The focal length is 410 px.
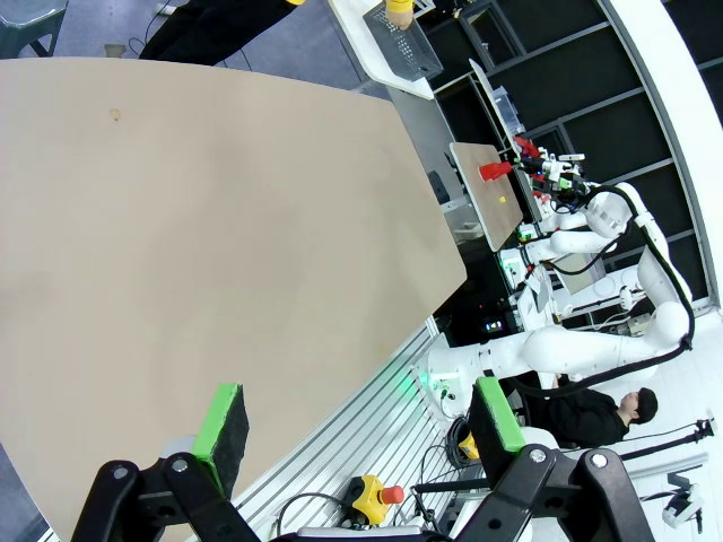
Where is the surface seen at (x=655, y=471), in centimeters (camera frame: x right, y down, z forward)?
(203.7, 133.9, 207.5)

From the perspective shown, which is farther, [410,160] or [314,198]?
[410,160]

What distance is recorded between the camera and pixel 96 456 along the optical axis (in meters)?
0.311

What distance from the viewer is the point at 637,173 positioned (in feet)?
12.398

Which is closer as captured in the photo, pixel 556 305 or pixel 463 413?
pixel 463 413

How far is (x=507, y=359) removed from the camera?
1022mm

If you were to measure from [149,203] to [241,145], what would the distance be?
209mm

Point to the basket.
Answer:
(406, 38)

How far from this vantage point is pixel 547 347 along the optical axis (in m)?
0.935

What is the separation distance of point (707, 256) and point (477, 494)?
180.41 inches

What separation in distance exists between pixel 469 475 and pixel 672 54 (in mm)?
4778

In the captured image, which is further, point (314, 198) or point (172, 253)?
point (314, 198)

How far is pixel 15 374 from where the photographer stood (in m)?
0.270

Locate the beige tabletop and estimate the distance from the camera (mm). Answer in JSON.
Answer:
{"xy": [171, 226], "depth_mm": 466}

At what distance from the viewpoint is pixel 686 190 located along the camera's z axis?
3.532 metres

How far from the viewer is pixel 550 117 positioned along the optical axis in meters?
4.083

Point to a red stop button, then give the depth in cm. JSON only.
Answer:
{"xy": [390, 495], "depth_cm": 70.6}

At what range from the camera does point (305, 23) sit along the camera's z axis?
9.022ft

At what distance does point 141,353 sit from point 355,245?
0.471 m

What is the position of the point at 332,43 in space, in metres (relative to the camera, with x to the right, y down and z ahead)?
(-0.230, -1.918, 2.981)
